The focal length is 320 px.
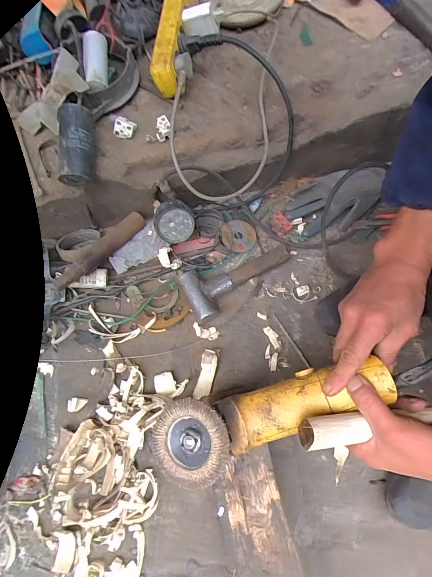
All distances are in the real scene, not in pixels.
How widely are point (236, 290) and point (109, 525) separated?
40.8 cm

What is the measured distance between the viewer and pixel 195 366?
55.4cm

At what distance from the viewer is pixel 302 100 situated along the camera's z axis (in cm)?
52.7

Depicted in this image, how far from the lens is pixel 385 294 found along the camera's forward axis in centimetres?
34.7

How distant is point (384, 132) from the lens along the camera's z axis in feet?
1.850

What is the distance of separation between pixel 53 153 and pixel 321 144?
1.441ft

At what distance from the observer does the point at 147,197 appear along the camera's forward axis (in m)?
0.579

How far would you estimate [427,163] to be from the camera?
311 millimetres

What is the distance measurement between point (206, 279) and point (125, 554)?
1.422ft

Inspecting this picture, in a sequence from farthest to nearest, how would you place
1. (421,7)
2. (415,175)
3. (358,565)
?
(421,7) > (358,565) > (415,175)

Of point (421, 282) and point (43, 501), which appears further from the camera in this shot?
point (43, 501)

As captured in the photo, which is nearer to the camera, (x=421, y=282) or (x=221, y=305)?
(x=421, y=282)

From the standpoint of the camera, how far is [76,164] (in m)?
0.462

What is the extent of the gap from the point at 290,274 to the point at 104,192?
352mm

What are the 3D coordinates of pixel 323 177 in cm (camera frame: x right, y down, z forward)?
(20.6, -21.2, 62.4)

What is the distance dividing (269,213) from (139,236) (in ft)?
0.828

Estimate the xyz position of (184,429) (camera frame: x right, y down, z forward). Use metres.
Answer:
(-0.039, 0.170, 0.394)

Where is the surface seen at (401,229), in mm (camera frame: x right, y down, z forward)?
(204, -65, 357)

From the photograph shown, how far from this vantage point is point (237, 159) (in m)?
0.551

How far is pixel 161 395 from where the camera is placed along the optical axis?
20.93 inches

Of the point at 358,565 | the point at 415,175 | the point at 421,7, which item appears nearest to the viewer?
the point at 415,175

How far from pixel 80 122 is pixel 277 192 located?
35.9 cm

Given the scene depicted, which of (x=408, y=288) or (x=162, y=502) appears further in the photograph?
(x=162, y=502)
